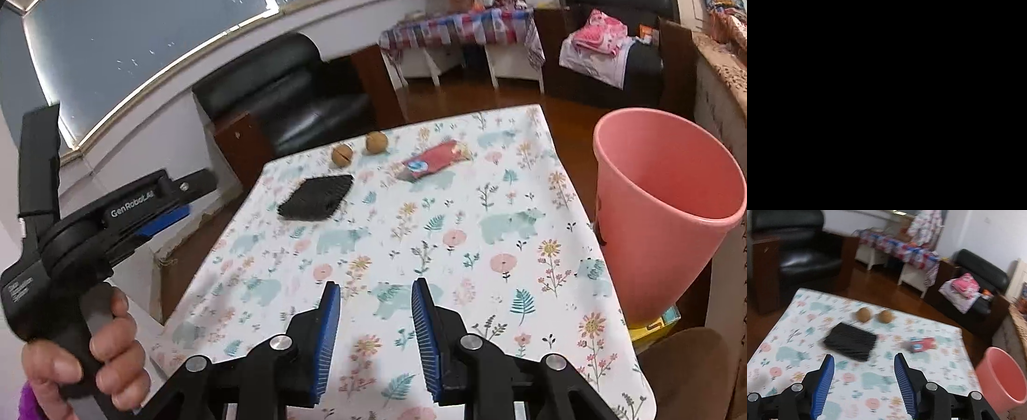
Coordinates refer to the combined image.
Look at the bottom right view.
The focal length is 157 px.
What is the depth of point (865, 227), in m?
2.110
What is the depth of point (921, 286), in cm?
176.3
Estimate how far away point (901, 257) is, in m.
1.743
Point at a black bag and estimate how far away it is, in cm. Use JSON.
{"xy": [851, 342], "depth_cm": 31.0}
